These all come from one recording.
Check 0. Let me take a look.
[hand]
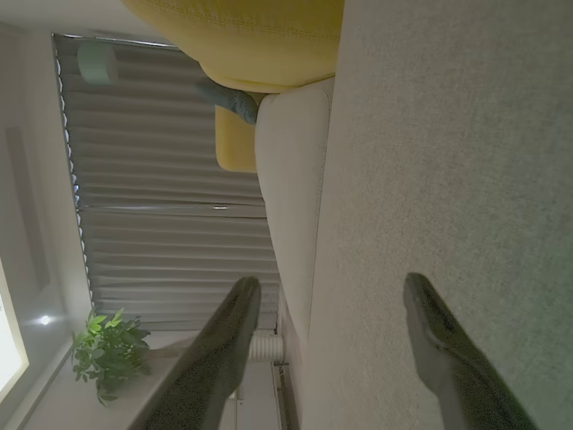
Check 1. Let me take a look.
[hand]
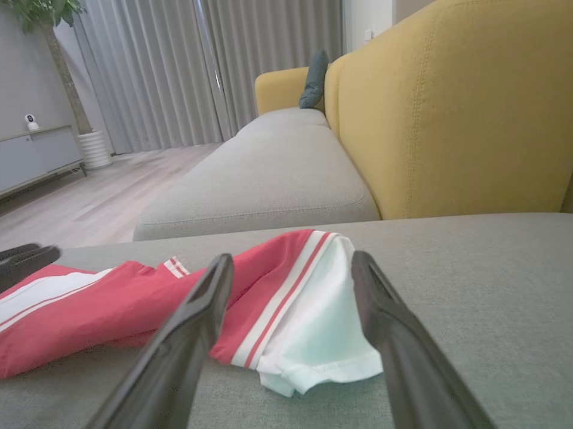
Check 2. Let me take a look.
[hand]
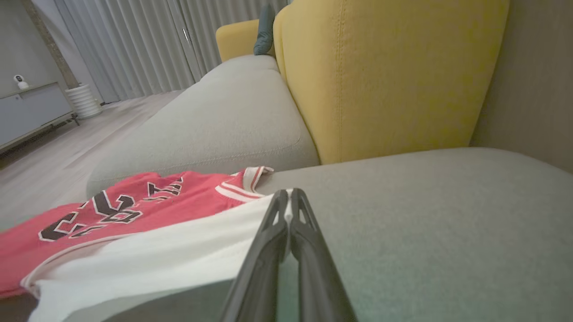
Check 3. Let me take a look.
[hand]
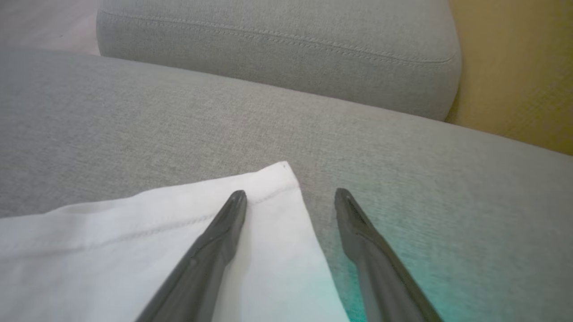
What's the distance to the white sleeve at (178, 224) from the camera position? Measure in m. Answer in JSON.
{"answer_m": 0.1}
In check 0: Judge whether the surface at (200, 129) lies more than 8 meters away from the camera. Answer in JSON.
{"answer": false}
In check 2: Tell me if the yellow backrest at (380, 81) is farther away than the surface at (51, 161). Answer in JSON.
{"answer": false}
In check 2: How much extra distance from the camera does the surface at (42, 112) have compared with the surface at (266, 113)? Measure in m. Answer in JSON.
{"answer_m": 1.4}
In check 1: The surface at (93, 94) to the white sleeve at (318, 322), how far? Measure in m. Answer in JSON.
{"answer_m": 4.5}
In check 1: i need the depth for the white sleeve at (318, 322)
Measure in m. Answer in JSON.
{"answer_m": 0.2}
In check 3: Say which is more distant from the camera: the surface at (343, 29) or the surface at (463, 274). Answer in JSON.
{"answer": "surface at (343, 29)"}
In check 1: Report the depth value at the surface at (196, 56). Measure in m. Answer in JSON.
{"answer_m": 3.5}
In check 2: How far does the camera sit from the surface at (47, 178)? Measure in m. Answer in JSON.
{"answer_m": 1.4}
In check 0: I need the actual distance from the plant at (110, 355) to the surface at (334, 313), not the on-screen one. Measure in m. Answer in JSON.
{"answer_m": 3.6}
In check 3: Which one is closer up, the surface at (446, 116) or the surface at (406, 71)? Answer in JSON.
{"answer": "surface at (406, 71)"}
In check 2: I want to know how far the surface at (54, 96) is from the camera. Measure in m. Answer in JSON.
{"answer_m": 2.2}
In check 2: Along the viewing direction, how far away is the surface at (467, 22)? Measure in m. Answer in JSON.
{"answer_m": 0.3}
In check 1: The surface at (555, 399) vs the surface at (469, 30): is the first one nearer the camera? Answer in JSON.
{"answer": true}
